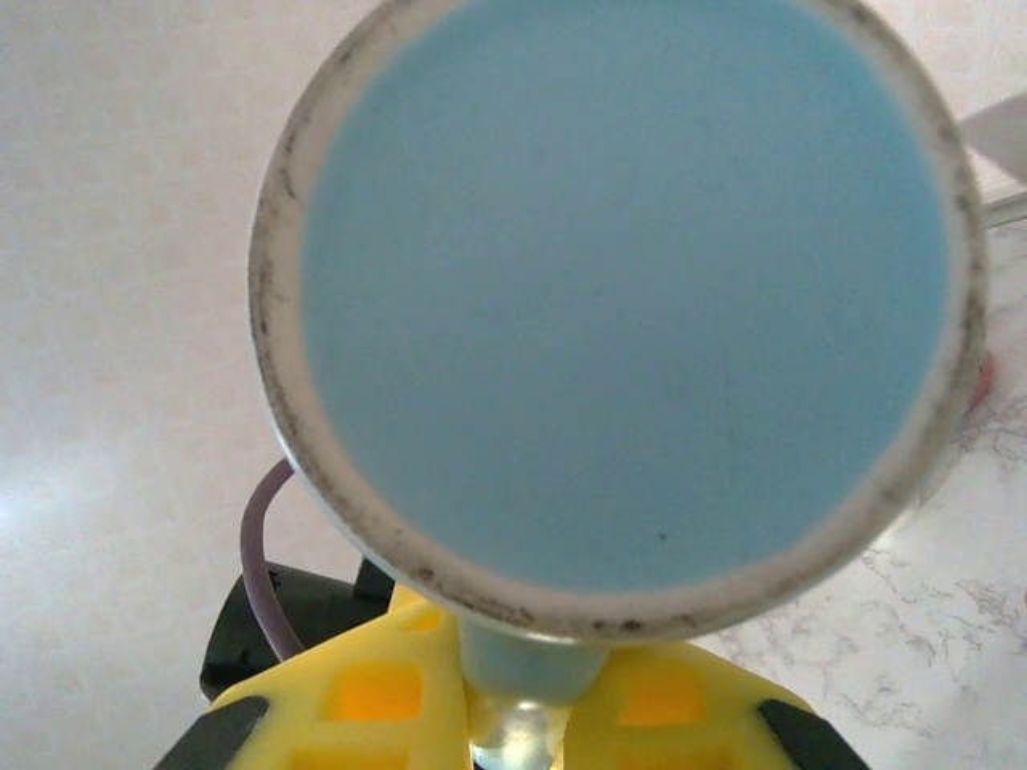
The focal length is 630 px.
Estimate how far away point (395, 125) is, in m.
0.053
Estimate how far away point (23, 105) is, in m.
0.598
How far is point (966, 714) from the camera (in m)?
0.399
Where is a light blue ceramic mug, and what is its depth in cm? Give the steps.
Position in the image: (618, 273)
Endpoints: (255, 340), (979, 340)
Span in pixels = 979 − 255 = 724 px
Real span ≈ 5.8 cm
Distance = focal length × real span / span in pixels = 630 × 5.8 / 724 = 5.0 cm
